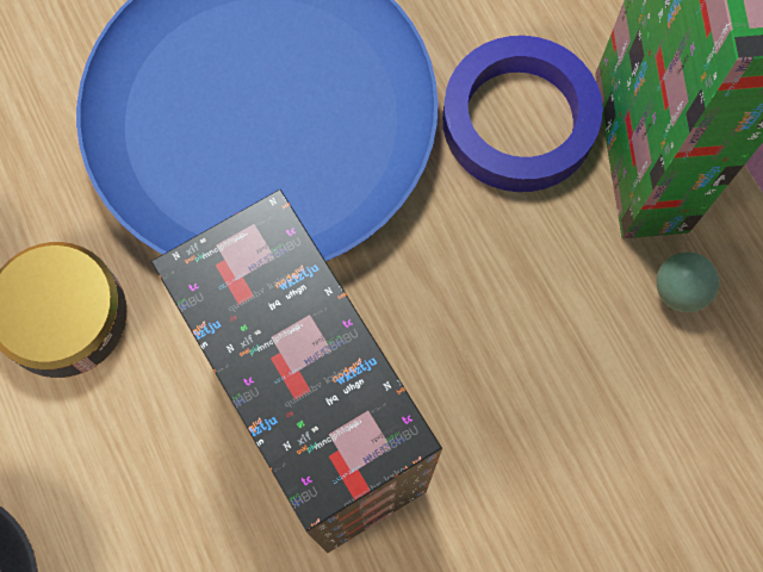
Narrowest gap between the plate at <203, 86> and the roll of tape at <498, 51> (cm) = 0.7
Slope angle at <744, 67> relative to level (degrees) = 90
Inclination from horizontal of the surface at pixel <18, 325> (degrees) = 0
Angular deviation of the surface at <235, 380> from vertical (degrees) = 90
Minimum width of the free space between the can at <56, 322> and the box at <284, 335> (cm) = 5.9
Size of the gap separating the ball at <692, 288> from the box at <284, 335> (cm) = 19.6
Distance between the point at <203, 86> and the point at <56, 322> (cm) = 19.8
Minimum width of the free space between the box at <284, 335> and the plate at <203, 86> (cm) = 1.0
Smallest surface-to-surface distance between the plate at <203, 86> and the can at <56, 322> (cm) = 2.6
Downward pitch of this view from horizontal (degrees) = 73
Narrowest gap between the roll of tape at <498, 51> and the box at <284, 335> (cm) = 14.2
